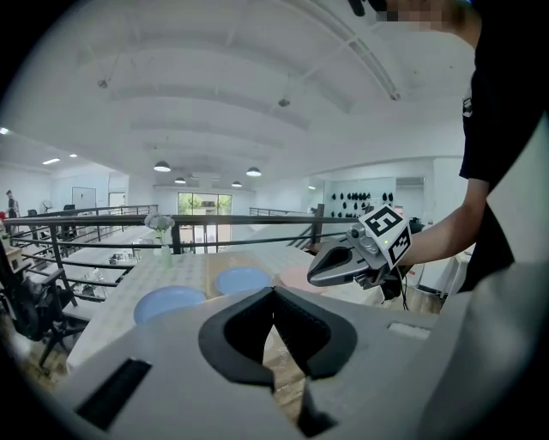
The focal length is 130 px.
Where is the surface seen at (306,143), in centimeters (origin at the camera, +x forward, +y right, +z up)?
(334.6, 94.3, 225.4)

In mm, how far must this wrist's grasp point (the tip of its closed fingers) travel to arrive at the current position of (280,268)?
651

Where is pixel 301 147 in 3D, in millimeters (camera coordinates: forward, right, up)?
(3511, 822, 2202)

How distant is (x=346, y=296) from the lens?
450 millimetres

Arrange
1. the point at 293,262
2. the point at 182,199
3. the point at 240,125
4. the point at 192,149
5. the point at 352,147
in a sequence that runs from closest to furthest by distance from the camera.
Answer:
the point at 293,262, the point at 352,147, the point at 240,125, the point at 192,149, the point at 182,199

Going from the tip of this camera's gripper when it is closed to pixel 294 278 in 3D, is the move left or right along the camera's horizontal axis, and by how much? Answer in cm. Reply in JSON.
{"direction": "right", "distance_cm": 9.1}

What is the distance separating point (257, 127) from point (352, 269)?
392.1 cm

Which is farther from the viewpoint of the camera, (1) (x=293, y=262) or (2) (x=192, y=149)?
(2) (x=192, y=149)

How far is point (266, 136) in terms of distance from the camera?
3395 mm

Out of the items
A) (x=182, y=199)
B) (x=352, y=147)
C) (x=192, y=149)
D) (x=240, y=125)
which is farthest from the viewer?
(x=182, y=199)

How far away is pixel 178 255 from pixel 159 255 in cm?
13.5

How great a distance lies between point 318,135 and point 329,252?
380.1 centimetres

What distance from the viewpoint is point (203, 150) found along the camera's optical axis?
3692 mm

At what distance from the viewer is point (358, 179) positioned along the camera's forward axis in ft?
11.637

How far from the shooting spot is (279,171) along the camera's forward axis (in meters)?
4.331

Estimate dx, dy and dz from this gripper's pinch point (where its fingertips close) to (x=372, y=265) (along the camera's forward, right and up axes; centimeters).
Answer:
(6.5, 15.2, -1.9)

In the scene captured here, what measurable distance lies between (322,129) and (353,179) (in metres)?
1.833

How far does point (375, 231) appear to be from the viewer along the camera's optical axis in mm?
184

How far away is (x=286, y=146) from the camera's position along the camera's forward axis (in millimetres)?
3875

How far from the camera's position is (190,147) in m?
3.421

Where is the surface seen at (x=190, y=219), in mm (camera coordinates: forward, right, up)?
(851, -609, 14)

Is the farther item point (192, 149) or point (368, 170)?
point (192, 149)

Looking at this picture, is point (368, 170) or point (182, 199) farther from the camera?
point (182, 199)

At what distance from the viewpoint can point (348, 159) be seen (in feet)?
8.548

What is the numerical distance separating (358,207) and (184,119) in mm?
5474

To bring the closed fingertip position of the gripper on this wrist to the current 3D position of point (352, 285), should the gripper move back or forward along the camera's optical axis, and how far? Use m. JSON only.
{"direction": "forward", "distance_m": 0.405}

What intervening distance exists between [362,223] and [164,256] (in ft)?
2.764
